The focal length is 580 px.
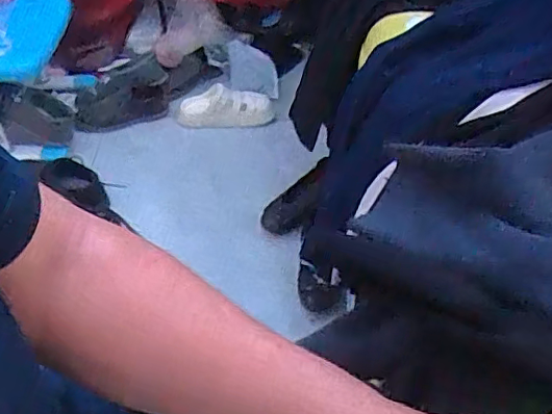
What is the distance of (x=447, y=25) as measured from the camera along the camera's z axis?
0.793 metres

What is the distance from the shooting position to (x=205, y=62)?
5.515 ft

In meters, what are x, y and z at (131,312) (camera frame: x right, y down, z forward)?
(-0.086, 0.062, 0.341)

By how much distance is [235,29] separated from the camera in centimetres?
177.6

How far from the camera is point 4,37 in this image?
139.9cm

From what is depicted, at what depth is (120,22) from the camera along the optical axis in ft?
5.901

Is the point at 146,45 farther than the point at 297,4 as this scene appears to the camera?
Yes

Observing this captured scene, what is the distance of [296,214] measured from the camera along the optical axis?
1.334 m

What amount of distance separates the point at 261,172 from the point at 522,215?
101.4 centimetres

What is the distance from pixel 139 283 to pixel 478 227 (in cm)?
29.1

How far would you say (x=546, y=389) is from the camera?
472mm

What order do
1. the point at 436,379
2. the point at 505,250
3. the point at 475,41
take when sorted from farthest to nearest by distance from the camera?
the point at 475,41 > the point at 436,379 > the point at 505,250

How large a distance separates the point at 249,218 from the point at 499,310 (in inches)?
36.51

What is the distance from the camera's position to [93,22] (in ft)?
5.917

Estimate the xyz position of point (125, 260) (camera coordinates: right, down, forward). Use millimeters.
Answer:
(-91, 32, 345)

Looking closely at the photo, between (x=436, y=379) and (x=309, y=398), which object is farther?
(x=436, y=379)

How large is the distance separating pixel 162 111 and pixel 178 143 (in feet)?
0.402

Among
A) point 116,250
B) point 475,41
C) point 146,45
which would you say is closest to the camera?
point 116,250

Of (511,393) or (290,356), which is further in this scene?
(511,393)

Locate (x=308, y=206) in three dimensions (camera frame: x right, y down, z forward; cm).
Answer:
(6.8, -0.2, 131.6)

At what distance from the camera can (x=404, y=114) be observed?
96.6 cm

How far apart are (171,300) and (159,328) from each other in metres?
0.018

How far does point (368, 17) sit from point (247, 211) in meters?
0.542
